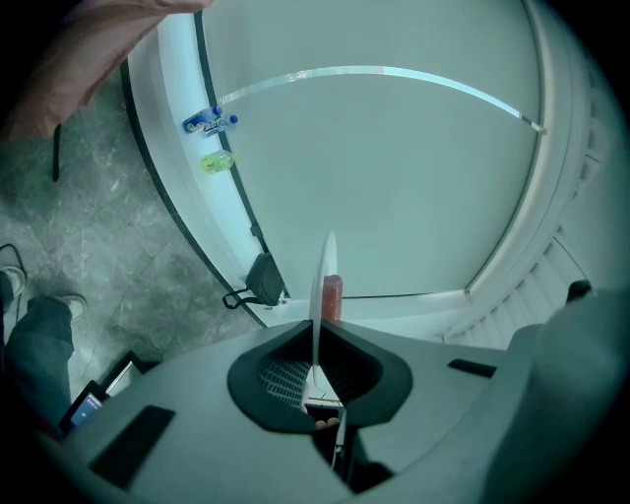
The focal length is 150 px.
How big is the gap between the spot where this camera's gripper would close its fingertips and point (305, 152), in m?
0.80

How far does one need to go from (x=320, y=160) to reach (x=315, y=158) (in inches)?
1.08

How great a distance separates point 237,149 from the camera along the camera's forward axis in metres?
0.70

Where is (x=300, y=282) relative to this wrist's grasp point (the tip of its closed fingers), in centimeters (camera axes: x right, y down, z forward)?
(-12.5, 27.4, 128.7)

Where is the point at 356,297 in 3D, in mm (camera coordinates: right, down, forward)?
(470, 538, 1521)

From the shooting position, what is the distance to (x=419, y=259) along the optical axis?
42.36 inches

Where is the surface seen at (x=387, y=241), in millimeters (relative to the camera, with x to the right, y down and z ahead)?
(528, -43, 996)

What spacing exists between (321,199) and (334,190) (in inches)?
3.60

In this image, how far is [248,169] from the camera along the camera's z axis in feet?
2.52

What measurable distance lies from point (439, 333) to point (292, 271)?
2.49 metres

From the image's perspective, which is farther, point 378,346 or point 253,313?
point 253,313

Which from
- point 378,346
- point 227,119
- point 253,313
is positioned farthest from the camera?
point 253,313

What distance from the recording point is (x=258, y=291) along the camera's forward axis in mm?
1024

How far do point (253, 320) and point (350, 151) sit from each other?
1.90 metres

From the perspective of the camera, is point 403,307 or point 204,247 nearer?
point 204,247

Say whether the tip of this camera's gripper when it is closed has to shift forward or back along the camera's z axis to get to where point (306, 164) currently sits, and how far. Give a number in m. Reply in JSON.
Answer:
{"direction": "forward", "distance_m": 0.620}

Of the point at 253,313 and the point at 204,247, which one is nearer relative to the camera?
the point at 204,247

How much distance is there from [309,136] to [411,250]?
3.399 feet

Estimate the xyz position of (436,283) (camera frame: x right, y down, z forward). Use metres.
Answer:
(1.264, 0.362, 1.253)

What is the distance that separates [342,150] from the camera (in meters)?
0.66

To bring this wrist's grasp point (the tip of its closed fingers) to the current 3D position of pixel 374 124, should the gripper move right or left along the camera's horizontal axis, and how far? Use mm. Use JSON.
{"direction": "right", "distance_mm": 285}

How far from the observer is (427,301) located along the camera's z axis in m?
1.34

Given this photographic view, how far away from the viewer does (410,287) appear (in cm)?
133.7

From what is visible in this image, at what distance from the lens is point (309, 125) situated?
0.60 m

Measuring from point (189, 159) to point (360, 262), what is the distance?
4.148 ft

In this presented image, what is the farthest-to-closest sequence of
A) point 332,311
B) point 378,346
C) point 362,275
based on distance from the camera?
point 362,275
point 332,311
point 378,346

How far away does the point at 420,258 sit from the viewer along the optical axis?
106.6cm
